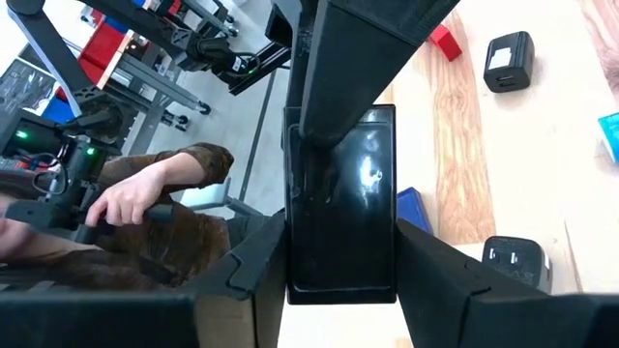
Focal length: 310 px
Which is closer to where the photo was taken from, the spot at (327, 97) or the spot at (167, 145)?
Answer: The spot at (327, 97)
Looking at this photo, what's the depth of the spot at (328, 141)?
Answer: 90 mm
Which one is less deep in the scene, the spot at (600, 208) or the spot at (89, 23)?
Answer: The spot at (600, 208)
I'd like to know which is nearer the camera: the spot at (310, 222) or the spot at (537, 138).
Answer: The spot at (310, 222)
